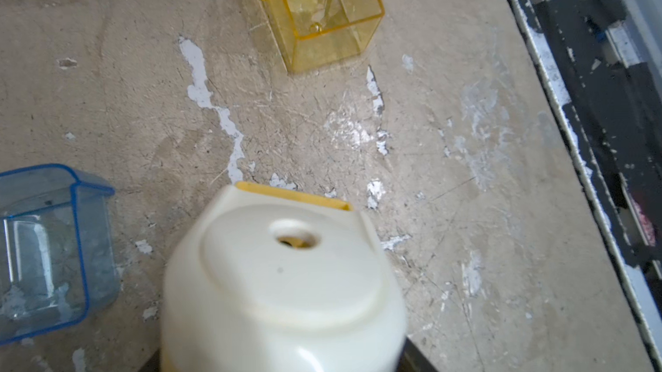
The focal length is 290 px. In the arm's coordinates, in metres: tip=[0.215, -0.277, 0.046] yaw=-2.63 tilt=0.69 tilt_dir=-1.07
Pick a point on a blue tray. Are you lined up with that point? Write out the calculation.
Blue tray: at (10, 259)
Going straight down, the gripper lands at: (290, 319)
Gap right in the picture ≈ -0.127 m
Gap up in the picture ≈ 0.025 m
Picture right, in the arm's axes = (cos(yaw), sin(yaw)) = (cos(-2.63), sin(-2.63)) = (-0.872, -0.490)
Picture up, in the arm's axes = (-sin(yaw), cos(yaw)) = (0.490, -0.872)
Move = gap right × picture right + gap up × picture up = -0.127 × (-0.872, -0.490) + 0.025 × (0.490, -0.872) = (0.123, 0.040) m
Target = tip + move = (0.215, -0.277) + (0.123, 0.040) = (0.338, -0.237) m
Length of the move = √(0.123² + 0.040²) = 0.129 m
Lined up (within 0.02 m)? 0.129 ≥ 0.02, so no
